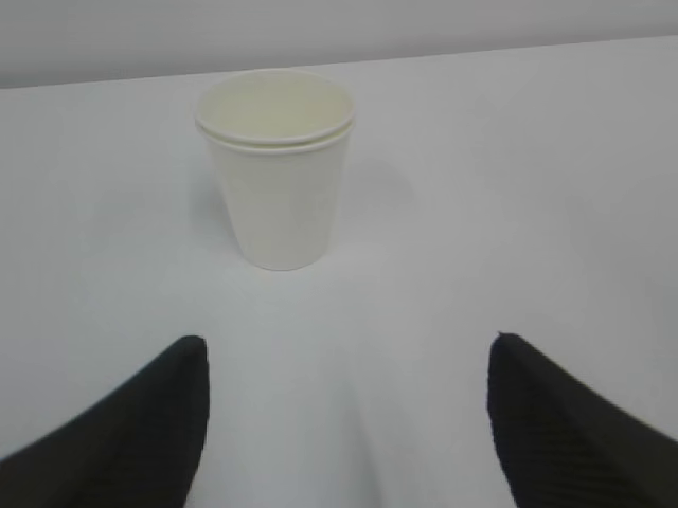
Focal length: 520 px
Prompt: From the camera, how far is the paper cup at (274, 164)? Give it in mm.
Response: 225 millimetres

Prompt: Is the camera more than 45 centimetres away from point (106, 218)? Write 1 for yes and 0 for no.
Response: 0

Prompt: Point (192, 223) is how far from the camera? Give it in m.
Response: 0.305 metres

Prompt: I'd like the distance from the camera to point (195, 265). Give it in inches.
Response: 11.0 inches

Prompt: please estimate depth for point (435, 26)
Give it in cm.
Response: 50.6 centimetres

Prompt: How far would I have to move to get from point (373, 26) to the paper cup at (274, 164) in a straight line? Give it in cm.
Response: 31.8 centimetres

